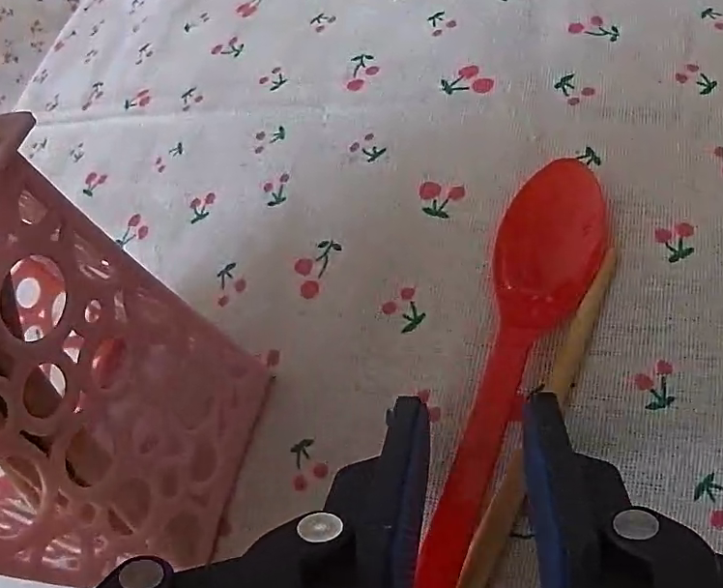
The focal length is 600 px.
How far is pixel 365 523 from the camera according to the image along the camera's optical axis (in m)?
0.087

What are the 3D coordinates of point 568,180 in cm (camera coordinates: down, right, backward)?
(-2.9, 5.3, -14.5)

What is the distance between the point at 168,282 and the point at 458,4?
5.60 inches

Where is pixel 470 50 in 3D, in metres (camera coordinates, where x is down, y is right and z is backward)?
(-0.082, 0.035, -0.187)

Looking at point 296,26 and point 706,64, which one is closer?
point 706,64

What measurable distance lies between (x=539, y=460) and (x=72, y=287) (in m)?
0.087

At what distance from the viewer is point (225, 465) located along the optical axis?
0.147 meters

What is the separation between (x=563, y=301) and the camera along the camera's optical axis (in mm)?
136

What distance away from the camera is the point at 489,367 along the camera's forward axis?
0.132 metres

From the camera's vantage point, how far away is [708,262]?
0.129 m

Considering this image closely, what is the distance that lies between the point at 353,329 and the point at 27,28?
552 mm

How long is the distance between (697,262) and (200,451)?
5.13 inches

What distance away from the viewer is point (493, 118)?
0.561 feet

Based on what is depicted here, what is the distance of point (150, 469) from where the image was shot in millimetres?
123

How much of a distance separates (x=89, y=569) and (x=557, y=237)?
13.4 centimetres

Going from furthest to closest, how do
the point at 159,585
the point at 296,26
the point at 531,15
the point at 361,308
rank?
the point at 296,26 > the point at 531,15 > the point at 361,308 > the point at 159,585

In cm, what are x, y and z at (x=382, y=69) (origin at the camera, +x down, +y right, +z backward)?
(-7.8, 0.5, -19.8)

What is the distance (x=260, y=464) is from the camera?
0.151m

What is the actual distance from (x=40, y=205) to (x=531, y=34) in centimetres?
16.1

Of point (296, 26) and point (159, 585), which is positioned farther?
point (296, 26)

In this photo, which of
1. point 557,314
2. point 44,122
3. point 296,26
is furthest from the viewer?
point 44,122

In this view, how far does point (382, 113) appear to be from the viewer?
18.8 cm

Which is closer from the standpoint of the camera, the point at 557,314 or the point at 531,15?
the point at 557,314
